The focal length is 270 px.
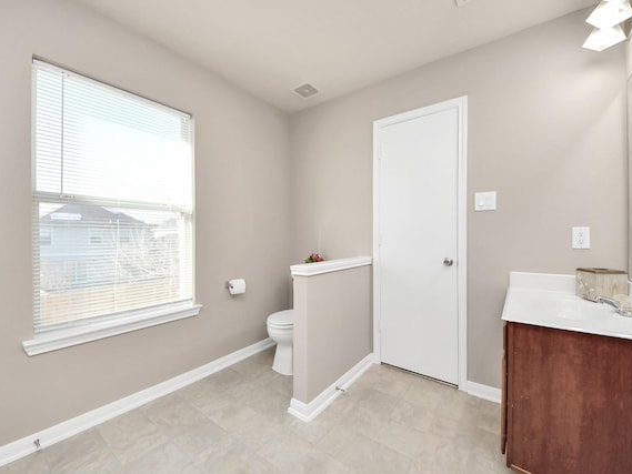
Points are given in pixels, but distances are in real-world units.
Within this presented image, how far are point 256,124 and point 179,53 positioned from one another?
0.79 metres

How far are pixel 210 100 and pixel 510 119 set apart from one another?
224cm

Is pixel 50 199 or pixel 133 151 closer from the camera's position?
pixel 50 199

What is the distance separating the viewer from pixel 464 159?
6.37 ft

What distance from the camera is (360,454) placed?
140 centimetres

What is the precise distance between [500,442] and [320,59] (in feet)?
8.76

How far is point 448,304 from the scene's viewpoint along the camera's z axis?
2.02 meters

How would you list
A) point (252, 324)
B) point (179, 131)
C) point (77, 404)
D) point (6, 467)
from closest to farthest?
point (6, 467) → point (77, 404) → point (179, 131) → point (252, 324)

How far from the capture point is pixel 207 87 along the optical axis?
2.22 metres

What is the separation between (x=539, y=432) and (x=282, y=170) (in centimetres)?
269

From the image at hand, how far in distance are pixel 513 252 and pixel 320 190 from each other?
5.56 feet

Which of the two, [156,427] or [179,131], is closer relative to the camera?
[156,427]

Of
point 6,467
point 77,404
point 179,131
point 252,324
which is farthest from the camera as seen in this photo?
point 252,324

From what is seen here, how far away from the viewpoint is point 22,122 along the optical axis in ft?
4.65

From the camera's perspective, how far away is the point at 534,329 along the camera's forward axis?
1.11 metres

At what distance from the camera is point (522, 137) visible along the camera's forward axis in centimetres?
176

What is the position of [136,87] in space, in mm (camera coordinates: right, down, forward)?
(-1219, -1015, 1828)

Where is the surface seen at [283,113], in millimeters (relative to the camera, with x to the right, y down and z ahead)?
(-353, -1344, 2939)

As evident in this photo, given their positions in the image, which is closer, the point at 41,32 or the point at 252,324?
the point at 41,32

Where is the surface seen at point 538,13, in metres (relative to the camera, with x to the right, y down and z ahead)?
(1.34, -1.35, 1.63)

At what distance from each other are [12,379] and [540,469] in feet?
8.22

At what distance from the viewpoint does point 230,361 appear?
236 cm

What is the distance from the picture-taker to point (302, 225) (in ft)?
9.57
